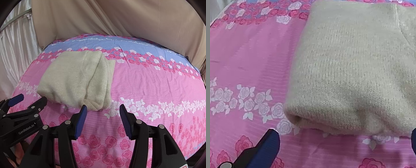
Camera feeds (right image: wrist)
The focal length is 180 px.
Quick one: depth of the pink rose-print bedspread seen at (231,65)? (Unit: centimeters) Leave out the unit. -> 34.4
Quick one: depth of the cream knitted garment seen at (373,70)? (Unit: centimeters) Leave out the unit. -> 17.8
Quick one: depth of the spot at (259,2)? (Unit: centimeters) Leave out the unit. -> 46.1
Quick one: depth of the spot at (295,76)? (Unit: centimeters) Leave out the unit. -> 20.1
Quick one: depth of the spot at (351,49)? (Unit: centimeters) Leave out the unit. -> 20.2
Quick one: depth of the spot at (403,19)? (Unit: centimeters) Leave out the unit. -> 23.8
